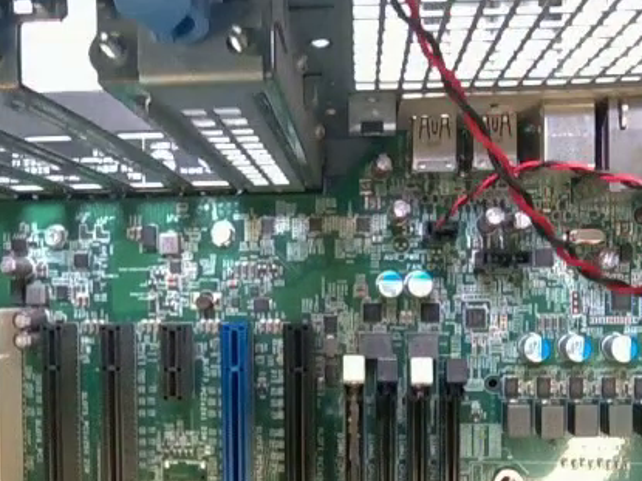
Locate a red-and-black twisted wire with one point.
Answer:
(543, 173)

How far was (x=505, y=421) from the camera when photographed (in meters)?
0.191

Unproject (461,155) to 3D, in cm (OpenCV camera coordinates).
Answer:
(4.4, -2.6, 19.6)

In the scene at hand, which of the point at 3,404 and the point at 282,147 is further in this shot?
the point at 3,404

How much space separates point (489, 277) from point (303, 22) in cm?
11.0

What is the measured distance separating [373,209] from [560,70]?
0.071 metres

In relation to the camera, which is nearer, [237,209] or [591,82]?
[591,82]

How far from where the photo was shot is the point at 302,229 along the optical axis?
0.204 meters

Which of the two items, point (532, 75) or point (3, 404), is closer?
point (532, 75)

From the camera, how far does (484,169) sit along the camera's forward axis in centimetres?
18.5

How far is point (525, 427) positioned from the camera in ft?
0.620

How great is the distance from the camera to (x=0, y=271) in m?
0.209

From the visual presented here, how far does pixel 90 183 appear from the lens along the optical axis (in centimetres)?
19.0

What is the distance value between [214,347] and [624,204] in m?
0.142

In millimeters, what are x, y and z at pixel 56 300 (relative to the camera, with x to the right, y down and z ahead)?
(-92, 21, 207)

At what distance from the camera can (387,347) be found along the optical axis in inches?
7.50

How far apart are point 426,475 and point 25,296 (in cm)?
14.9

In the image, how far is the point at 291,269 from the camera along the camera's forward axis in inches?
8.01
